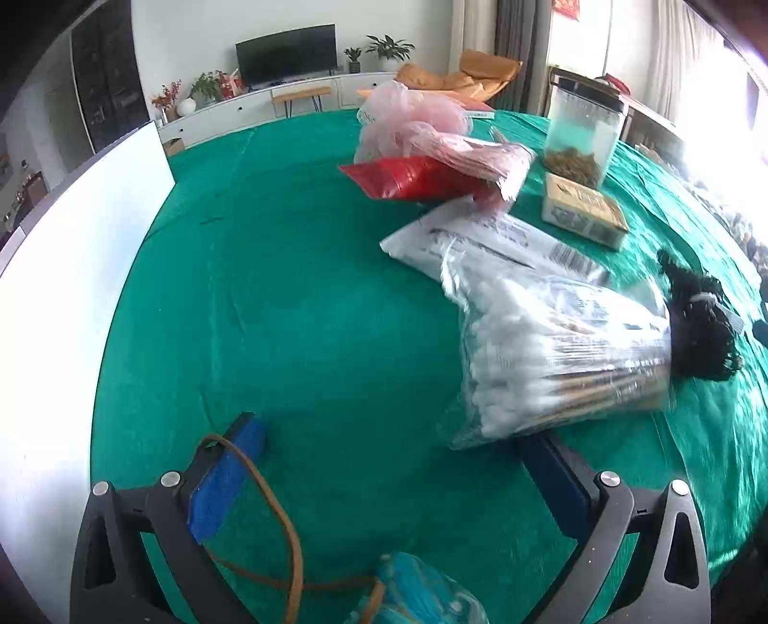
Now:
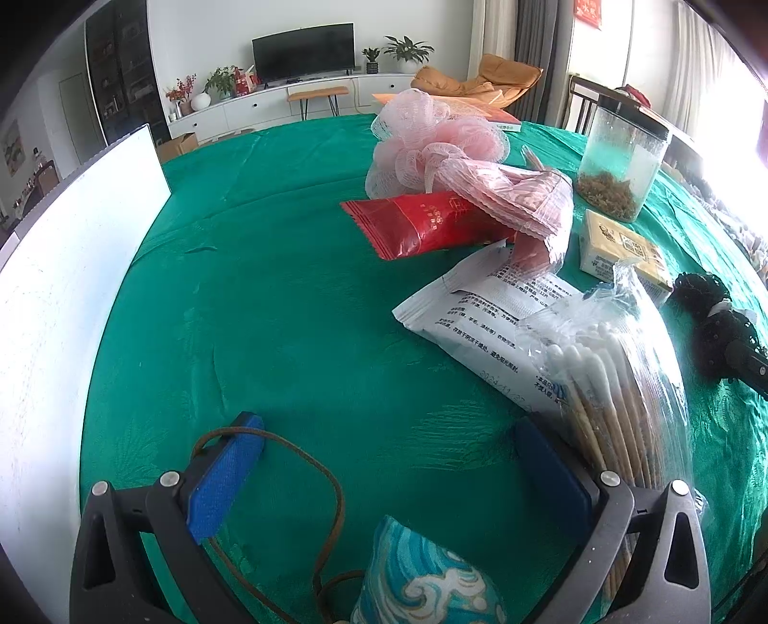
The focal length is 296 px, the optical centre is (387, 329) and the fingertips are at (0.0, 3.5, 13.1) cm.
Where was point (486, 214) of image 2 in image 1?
[450, 168]
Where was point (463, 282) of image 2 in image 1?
[436, 223]
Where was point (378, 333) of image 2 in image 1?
[369, 262]
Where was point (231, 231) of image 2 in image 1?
[240, 203]
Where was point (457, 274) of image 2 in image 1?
[431, 218]
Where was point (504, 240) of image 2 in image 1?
[471, 195]
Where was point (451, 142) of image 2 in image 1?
[423, 120]
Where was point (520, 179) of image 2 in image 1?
[482, 146]
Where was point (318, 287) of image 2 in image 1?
[320, 233]
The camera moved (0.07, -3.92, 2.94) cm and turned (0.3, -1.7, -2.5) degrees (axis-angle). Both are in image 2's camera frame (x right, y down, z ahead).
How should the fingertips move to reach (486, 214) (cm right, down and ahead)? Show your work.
Same point in image 1: (450, 168)
Lens distortion: too large to triangulate
Depth by eye ~ 13.9 cm
Right of the camera ~ 5.1 cm
Down from the camera ~ -5.9 cm
Offset = (right, down, depth) - fingertips = (5.1, -5.9, 13.9) - (0.0, 3.5, 13.1) = (5.1, -9.4, 0.8) cm
Between the fingers? no
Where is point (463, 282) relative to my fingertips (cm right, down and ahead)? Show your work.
Same point in image 1: (436, 223)
Lens distortion: too large to triangulate
Depth by eye ~ 14.0 cm
Right of the camera = (x - centre x) * depth / focal length = (463 - 387) * 14.0 / 296 = 3.6 cm
Down from the camera = (y - centre y) * depth / focal length = (282 - 329) * 14.0 / 296 = -2.2 cm
Offset = (right, down, depth) - fingertips = (3.6, -2.2, 14.0) - (0.0, 3.5, 13.1) = (3.6, -5.7, 0.9) cm
Between the fingers? no
